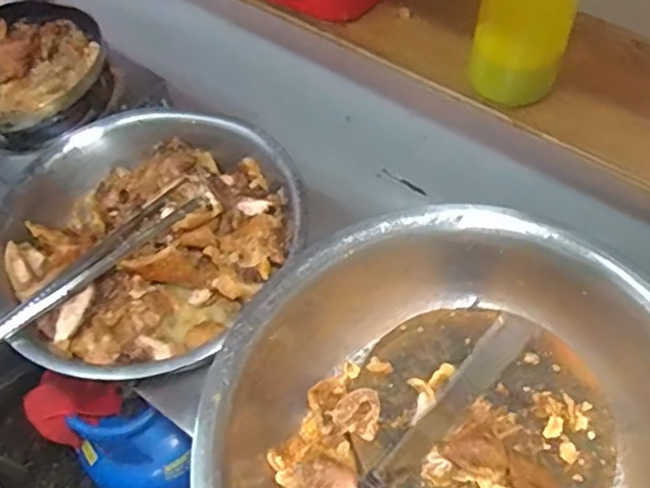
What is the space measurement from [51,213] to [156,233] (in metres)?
0.210

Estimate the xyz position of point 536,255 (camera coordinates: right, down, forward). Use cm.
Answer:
(26.4, 1.4, 79.2)

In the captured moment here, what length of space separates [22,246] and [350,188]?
23.75 inches

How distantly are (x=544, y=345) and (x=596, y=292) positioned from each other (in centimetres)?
8.9

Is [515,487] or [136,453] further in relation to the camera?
[136,453]

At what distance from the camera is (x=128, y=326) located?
876 mm

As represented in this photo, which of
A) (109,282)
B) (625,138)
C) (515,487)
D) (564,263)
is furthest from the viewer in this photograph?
(109,282)

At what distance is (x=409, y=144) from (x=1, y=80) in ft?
2.271

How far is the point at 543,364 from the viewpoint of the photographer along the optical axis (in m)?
0.769

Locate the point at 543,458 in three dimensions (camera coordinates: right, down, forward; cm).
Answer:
(24.2, 23.8, 70.7)

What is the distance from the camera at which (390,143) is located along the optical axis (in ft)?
3.982

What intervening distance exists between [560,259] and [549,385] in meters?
0.151

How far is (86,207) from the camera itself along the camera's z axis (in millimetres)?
983

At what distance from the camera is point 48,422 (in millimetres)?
1182

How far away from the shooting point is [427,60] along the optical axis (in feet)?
1.951

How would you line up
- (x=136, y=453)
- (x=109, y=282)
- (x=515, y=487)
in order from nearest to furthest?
(x=515, y=487) < (x=109, y=282) < (x=136, y=453)

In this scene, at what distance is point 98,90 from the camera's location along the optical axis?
3.328 feet

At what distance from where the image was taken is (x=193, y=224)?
2.891ft

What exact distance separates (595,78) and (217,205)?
0.527m

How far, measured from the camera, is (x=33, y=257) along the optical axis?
87.8 centimetres

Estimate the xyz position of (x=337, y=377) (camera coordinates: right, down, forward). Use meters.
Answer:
(0.017, 0.177, 0.852)

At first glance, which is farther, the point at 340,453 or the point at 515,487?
the point at 340,453

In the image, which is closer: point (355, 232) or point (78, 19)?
point (355, 232)
